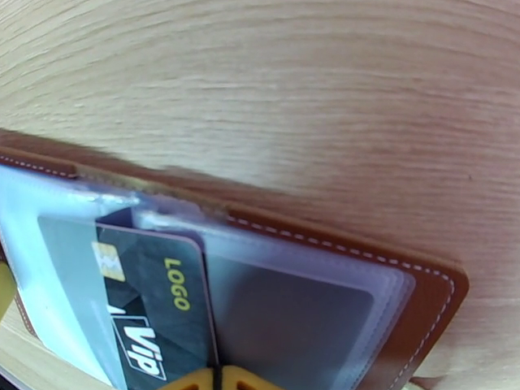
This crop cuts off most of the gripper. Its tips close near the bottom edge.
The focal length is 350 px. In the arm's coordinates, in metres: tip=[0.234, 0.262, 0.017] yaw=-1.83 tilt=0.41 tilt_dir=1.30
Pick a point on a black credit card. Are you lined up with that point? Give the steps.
Black credit card: pixel (153, 315)
Where the gripper would land: (234, 355)
Offset right in the picture ≈ -0.020 m
Offset up in the picture ≈ 0.018 m
Picture right, in the arm's axes = (cos(yaw), sin(yaw)) = (cos(-1.83), sin(-1.83)) = (-0.256, -0.967)
Picture up, in the arm's axes = (-sin(yaw), cos(yaw)) = (0.967, -0.256)
Move = offset right · picture right + offset up · picture up = -0.020 · (-0.256, -0.967) + 0.018 · (0.967, -0.256) = (0.023, 0.015) m
Target = tip + move = (0.234, 0.262) + (0.023, 0.015) = (0.257, 0.277) m
Distance to move = √(0.023² + 0.015²) = 0.027 m
Lined up (within 0.02 m)? 0.027 ≥ 0.02, so no
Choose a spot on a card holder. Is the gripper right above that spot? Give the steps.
Card holder: pixel (413, 274)
Where the gripper would land: (234, 355)
Offset right in the picture ≈ 0.040 m
Offset up in the picture ≈ 0.045 m
Picture right, in the arm's axes = (cos(yaw), sin(yaw)) = (cos(-1.83), sin(-1.83)) = (-0.256, -0.967)
Picture up, in the arm's axes = (-sin(yaw), cos(yaw)) = (0.967, -0.256)
Move = offset right · picture right + offset up · picture up = 0.040 · (-0.256, -0.967) + 0.045 · (0.967, -0.256) = (0.033, -0.050) m
Target = tip + move = (0.234, 0.262) + (0.033, -0.050) = (0.267, 0.212) m
Distance to move = √(0.033² + (-0.050)²) = 0.060 m
Lined up (within 0.02 m)? 0.060 ≥ 0.02, so no
